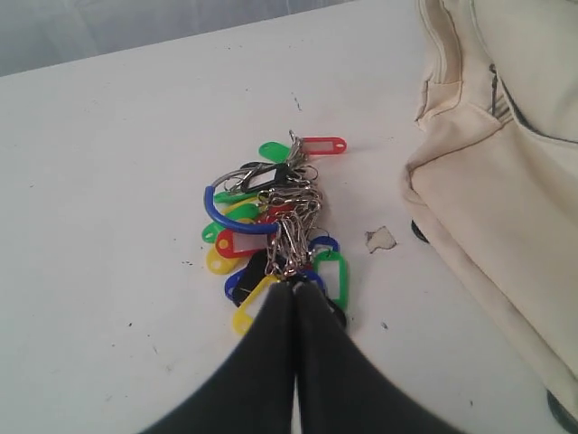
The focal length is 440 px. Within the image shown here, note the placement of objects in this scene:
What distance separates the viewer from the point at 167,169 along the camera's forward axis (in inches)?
16.45

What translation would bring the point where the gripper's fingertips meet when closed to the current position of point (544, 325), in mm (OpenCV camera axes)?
(130, 34, 112)

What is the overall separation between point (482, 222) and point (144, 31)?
2.002ft

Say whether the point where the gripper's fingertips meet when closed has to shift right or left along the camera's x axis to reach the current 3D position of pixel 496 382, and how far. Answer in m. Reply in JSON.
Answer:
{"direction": "right", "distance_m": 0.107}

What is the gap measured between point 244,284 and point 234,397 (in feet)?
0.761

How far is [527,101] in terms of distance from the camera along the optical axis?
0.244m

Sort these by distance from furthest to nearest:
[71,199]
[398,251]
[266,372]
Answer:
1. [71,199]
2. [398,251]
3. [266,372]

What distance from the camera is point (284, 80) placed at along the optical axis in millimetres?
515

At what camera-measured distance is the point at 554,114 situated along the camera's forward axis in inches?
8.90

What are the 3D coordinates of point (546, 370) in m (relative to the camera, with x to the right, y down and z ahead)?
(0.131, 0.088, 0.227)

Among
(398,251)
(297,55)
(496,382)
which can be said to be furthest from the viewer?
(297,55)

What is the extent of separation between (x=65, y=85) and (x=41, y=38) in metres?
0.161

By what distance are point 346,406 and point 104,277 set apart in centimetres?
30.0

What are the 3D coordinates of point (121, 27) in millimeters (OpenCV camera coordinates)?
(-256, -261, 692)

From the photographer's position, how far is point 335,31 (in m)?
0.598

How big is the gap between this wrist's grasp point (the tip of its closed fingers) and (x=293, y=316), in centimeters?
2.4

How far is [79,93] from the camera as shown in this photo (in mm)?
562

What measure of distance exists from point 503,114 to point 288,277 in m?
0.199

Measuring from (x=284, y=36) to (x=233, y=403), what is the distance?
59.6 cm

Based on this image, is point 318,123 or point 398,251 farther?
point 318,123

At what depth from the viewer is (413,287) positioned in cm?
28.6

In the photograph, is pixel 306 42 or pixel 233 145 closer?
pixel 233 145

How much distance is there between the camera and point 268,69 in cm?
54.3

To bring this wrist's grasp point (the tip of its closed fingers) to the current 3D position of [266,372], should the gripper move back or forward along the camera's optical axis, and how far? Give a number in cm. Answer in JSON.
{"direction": "back", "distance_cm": 4.4}

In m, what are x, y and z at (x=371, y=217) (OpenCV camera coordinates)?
(0.063, 0.016, 0.336)

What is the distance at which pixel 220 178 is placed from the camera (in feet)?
1.173

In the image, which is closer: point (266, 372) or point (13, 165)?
point (266, 372)
